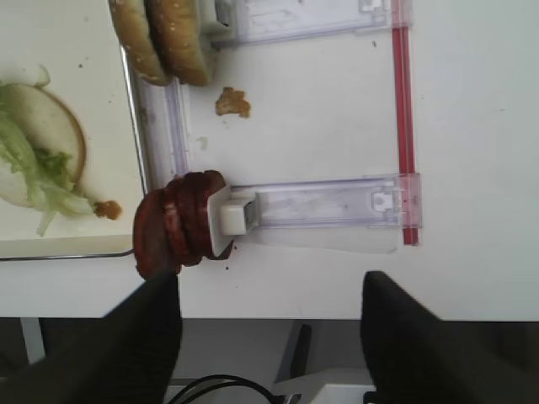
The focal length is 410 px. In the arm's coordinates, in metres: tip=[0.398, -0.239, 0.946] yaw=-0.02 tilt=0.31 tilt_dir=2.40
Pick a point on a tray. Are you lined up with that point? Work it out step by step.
Tray: at (64, 35)
Going straight down, the gripper lands at: (329, 191)
Error right in the image ≈ -0.199 m
Error up in the image ≈ 0.111 m
Image right, in the arm's axes = (cos(yaw), sin(yaw)) = (cos(-0.02), sin(-0.02)) = (1.000, -0.020)
Image up, in the arm's axes = (-sin(yaw), cos(yaw)) = (0.020, 1.000)
Move = error right × image right + error up × image up = -0.199 × (1.000, -0.020) + 0.111 × (0.020, 1.000) = (-0.197, 0.115) m
New position = tip + move = (0.398, -0.239) + (-0.197, 0.115) = (0.201, -0.124) m
Length of the move = √((-0.197)² + 0.115²) = 0.228 m
Lined up (within 0.02 m)? 0.228 ≥ 0.02, so no
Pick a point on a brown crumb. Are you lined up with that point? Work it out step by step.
Brown crumb: at (231, 103)
Going straight down, the gripper lands at: (329, 191)
Error right in the image ≈ -0.072 m
Error up in the image ≈ 0.063 m
Image right, in the arm's axes = (cos(yaw), sin(yaw)) = (cos(-0.02), sin(-0.02)) = (1.000, -0.020)
Image up, in the arm's axes = (-sin(yaw), cos(yaw)) = (0.020, 1.000)
Move = error right × image right + error up × image up = -0.072 × (1.000, -0.020) + 0.063 × (0.020, 1.000) = (-0.071, 0.064) m
New position = tip + move = (0.398, -0.239) + (-0.071, 0.064) = (0.327, -0.175) m
Length of the move = √((-0.071)² + 0.064²) = 0.096 m
Lined up (within 0.02 m)? 0.096 ≥ 0.02, so no
